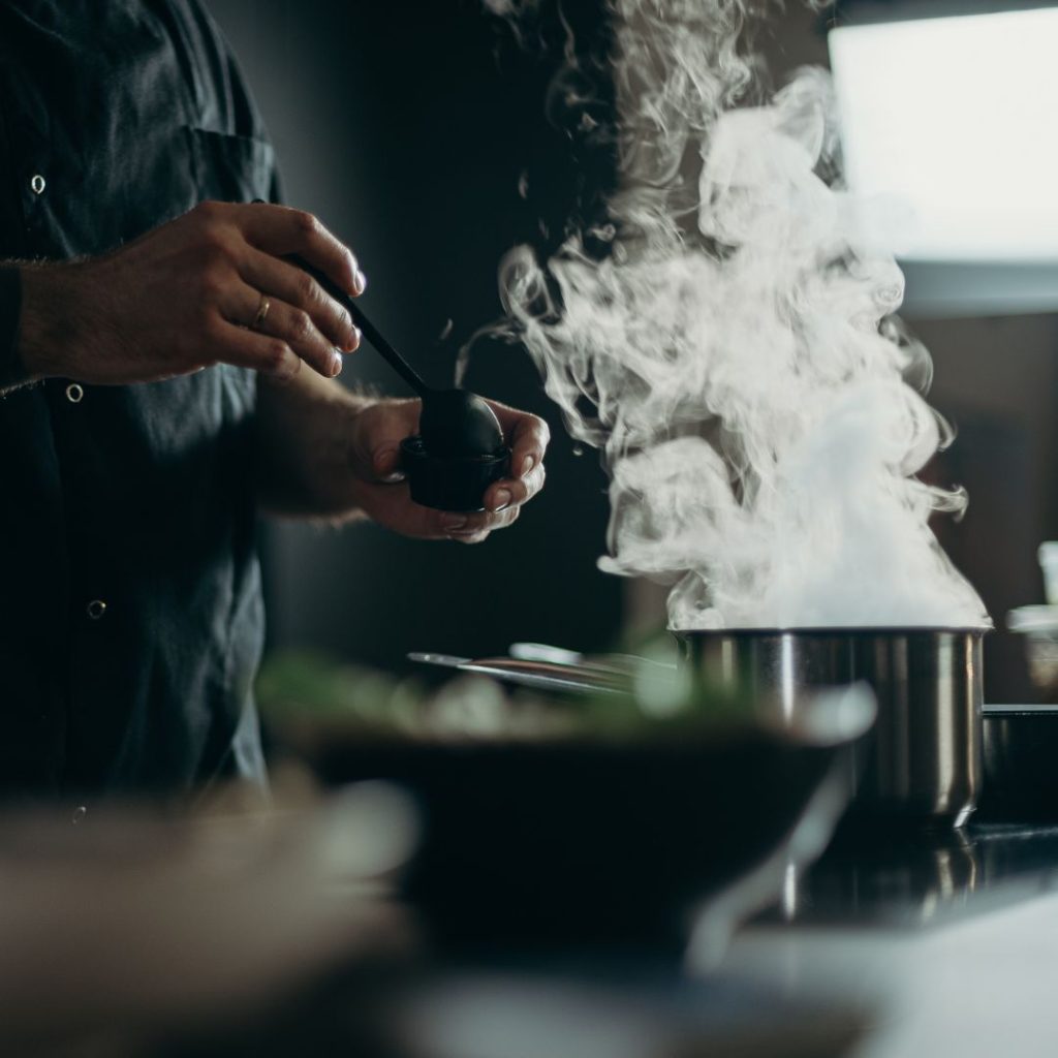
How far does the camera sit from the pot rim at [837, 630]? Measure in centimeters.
116 cm
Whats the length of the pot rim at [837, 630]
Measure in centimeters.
20 cm
